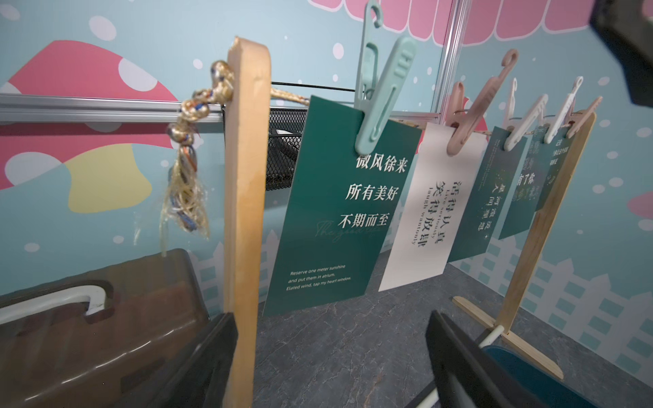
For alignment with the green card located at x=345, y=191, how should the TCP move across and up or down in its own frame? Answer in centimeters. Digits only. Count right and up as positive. [+1.0, +2.4]
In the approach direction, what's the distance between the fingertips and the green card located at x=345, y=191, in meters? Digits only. 0.072
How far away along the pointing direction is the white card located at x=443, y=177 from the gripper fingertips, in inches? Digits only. 4.8
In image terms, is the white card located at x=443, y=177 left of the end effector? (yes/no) No
